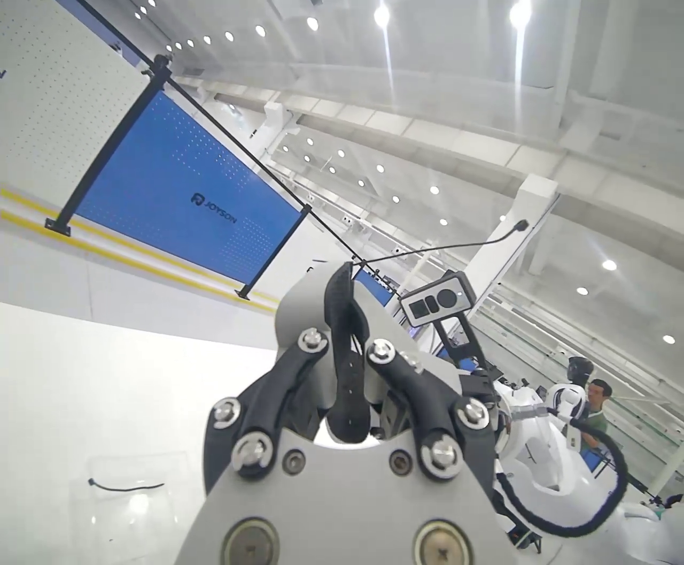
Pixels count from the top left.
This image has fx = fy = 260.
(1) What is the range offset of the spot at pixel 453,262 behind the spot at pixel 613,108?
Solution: 238 cm
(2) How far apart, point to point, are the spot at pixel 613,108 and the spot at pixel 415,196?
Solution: 362 cm
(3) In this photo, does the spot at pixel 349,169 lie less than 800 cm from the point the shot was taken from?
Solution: yes
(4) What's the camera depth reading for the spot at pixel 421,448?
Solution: 6 cm
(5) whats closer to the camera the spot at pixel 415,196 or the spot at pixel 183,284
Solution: the spot at pixel 183,284
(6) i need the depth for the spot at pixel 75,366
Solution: 30 cm
